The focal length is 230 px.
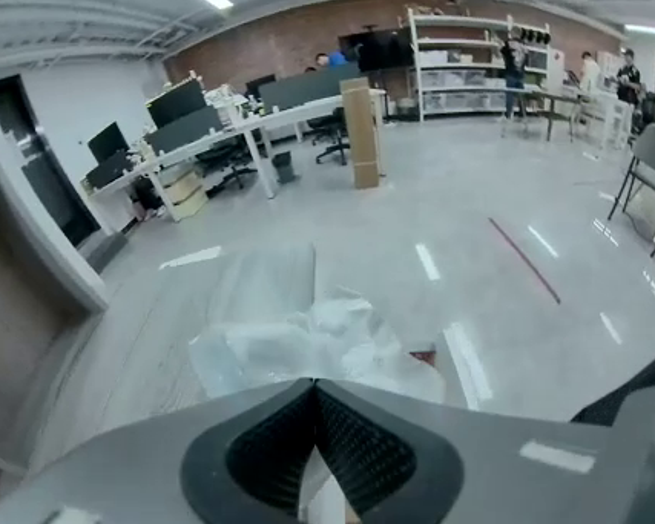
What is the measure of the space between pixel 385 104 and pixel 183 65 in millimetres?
4242

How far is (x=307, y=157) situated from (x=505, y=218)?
2.64 m

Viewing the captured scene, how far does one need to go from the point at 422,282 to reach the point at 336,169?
6.120 ft

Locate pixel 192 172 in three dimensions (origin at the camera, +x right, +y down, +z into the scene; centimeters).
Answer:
(-162.9, -110.7, 244.7)

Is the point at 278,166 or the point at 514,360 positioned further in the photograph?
the point at 278,166

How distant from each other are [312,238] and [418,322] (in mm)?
914

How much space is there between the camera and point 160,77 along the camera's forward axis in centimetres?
328.3

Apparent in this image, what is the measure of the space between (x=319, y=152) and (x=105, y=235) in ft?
10.80

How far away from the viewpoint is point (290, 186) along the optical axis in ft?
7.96

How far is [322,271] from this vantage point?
1.31m

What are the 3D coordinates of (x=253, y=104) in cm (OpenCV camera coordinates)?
(-72.8, -161.2, 202.2)

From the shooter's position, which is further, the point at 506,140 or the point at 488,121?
the point at 488,121

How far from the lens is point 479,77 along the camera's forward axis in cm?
318.1

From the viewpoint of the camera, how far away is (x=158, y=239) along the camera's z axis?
7.269ft

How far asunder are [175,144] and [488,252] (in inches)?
105.16

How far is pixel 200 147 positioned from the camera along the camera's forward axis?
73.30 inches

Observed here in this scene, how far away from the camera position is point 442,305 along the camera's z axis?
3.215ft

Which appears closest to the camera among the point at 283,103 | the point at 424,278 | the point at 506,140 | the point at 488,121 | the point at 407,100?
the point at 424,278

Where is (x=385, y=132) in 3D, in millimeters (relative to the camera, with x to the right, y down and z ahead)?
(972, -2120, 3471)

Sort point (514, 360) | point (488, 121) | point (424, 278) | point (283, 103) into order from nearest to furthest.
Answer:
1. point (514, 360)
2. point (424, 278)
3. point (283, 103)
4. point (488, 121)

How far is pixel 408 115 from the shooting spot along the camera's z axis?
3919mm

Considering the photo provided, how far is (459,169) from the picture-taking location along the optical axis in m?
1.98

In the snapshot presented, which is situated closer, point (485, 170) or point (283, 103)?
point (283, 103)
